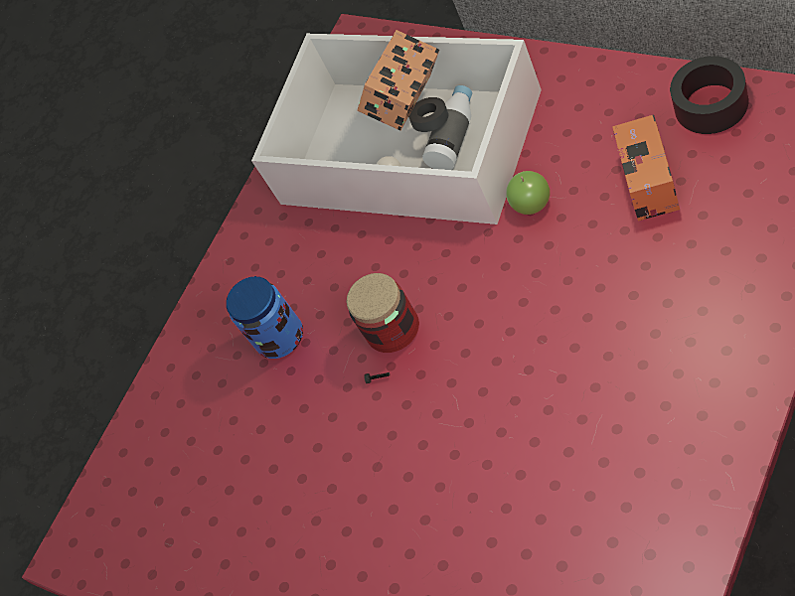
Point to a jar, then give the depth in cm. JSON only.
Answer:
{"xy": [264, 317], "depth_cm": 191.5}

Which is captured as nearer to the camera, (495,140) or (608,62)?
(495,140)

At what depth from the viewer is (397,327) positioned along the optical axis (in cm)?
189.0

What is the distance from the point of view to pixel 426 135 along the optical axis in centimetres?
213.4

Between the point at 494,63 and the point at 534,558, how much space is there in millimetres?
795

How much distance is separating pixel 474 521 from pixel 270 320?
1.389 ft

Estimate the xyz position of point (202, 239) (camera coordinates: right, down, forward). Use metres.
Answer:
(-0.458, -0.136, 3.092)

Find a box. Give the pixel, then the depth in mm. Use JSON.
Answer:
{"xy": [646, 168], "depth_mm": 1877}

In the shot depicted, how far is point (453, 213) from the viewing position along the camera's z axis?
2011 mm

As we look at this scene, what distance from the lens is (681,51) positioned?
8.350 ft

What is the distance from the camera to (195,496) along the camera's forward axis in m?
1.918

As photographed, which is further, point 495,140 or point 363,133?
point 363,133

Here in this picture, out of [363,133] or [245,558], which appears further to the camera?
[363,133]

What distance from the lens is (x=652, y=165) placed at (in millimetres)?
1876

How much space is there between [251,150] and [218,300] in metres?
1.156

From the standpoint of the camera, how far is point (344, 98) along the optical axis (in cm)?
223.5

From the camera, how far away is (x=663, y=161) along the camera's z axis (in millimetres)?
1874

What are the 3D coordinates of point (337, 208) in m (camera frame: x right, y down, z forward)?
(-0.096, -0.144, 2.112)

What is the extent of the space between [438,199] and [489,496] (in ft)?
1.552
